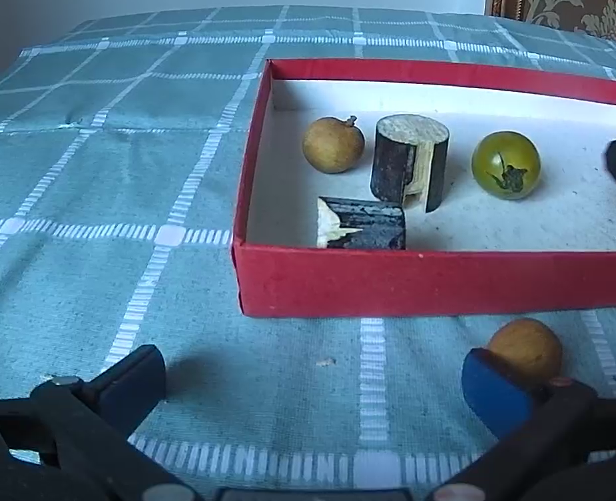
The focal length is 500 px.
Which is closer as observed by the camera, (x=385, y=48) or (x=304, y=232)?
(x=304, y=232)

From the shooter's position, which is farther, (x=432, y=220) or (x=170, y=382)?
(x=432, y=220)

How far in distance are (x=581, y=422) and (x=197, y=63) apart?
41.2cm

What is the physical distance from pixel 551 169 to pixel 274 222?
0.545ft

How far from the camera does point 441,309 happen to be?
0.174 m

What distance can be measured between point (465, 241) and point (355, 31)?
36.5 centimetres

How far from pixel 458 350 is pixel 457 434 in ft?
0.115

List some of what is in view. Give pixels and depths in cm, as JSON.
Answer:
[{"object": "brown longan", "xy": [332, 143], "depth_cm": 23.7}, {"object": "red box", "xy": [463, 282], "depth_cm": 16.3}, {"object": "green tomato", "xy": [506, 164], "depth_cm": 21.6}, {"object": "teal checked cloth", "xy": [62, 211], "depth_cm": 23.4}]

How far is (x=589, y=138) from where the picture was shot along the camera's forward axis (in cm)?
29.6

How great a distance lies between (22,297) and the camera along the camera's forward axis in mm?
185

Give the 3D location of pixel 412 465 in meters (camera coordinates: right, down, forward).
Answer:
(0.030, 0.063, 0.134)

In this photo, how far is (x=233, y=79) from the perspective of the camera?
0.373 meters

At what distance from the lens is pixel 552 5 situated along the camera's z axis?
2.547 ft

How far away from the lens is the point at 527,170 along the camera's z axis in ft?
0.708

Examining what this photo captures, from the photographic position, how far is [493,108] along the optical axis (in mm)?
311

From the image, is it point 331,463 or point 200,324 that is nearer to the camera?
point 331,463

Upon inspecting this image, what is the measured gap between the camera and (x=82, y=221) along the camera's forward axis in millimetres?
229

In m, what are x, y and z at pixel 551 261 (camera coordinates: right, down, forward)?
(0.083, 0.004, 0.156)
